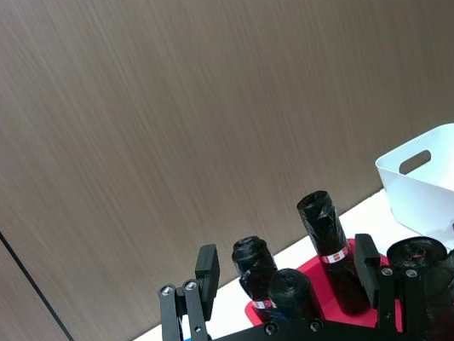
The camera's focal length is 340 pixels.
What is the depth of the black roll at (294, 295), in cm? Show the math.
True span ~ 3.6 cm
Edge pixels: (274, 304), (313, 289)
Span in the image = sqrt((313 - 274)**2 + (304 - 289)**2) = 42 px
Depth = focal length * true span / span in the image = 340 * 3.6 / 42 = 29.1 cm
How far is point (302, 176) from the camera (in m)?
0.623
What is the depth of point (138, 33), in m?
0.477
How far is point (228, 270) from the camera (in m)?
0.581
